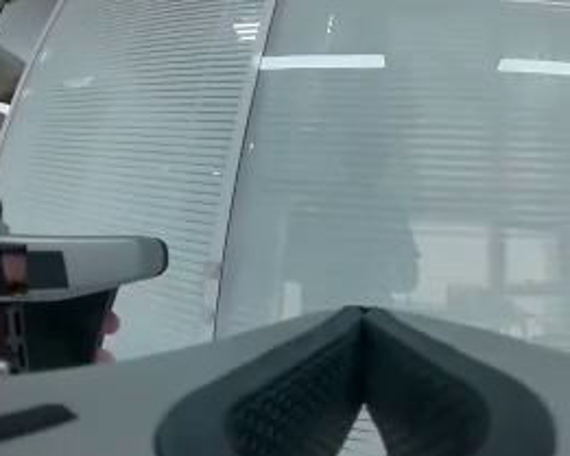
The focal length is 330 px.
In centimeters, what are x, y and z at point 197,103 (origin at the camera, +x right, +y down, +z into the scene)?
(-24.1, -31.9, 84.2)

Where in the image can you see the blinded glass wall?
(470, 166)

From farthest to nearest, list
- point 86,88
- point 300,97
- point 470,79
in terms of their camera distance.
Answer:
point 86,88
point 300,97
point 470,79

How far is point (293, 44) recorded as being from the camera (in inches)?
30.45

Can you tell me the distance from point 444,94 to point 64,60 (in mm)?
1382

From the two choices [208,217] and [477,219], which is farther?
[208,217]

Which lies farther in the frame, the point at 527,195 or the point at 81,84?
the point at 81,84

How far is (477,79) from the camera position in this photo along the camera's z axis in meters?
0.599

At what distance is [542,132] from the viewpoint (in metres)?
0.540

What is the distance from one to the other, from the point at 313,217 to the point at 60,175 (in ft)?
2.790

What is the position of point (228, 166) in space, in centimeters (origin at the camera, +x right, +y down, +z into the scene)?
(-13.5, -13.9, 77.4)

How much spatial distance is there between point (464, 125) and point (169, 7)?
1.013 meters

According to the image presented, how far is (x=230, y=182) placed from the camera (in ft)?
2.511

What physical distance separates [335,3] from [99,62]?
33.34 inches

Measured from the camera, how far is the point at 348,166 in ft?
2.259

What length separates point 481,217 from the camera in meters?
0.582

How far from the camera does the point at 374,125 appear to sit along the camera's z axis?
2.222 ft

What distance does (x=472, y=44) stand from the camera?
60.6 centimetres
